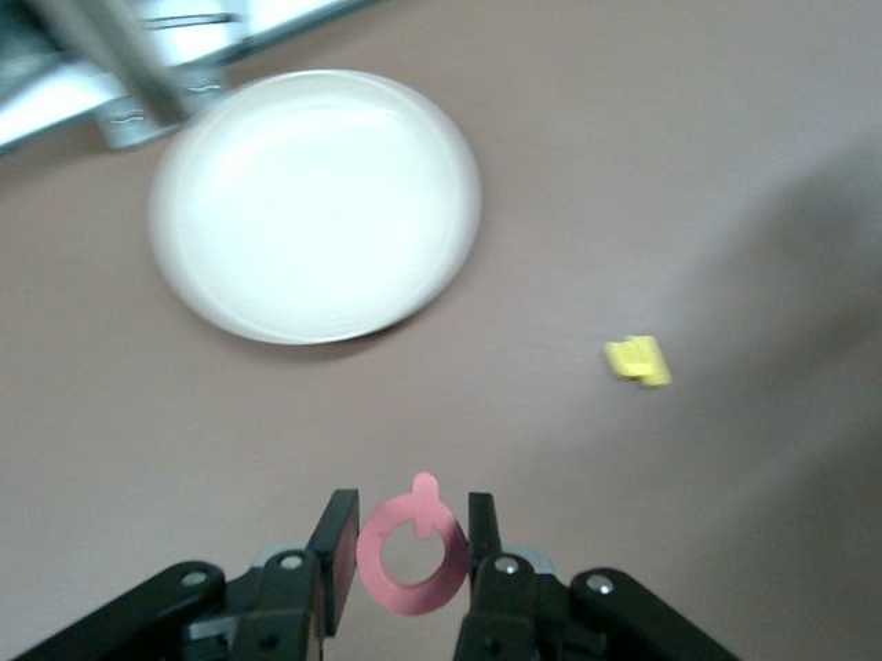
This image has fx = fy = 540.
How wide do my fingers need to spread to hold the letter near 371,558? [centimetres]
3.1 centimetres or so.
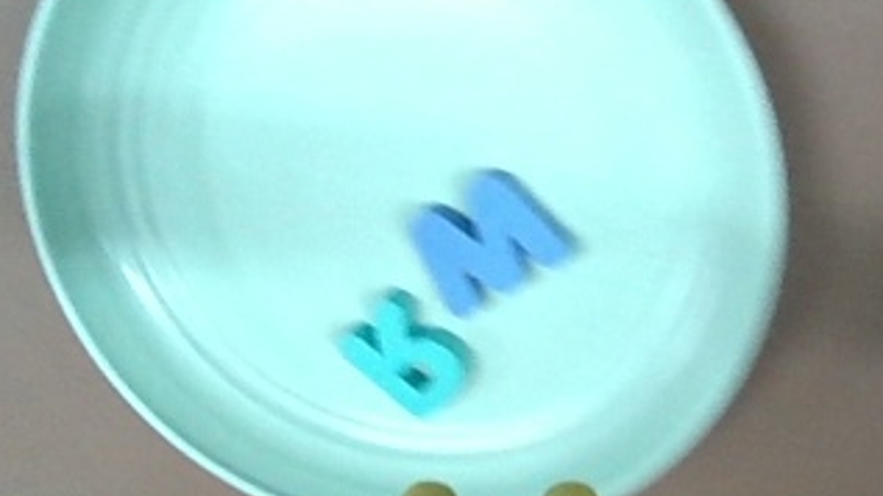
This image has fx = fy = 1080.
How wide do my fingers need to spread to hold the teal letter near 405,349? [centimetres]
3.3 centimetres or so.
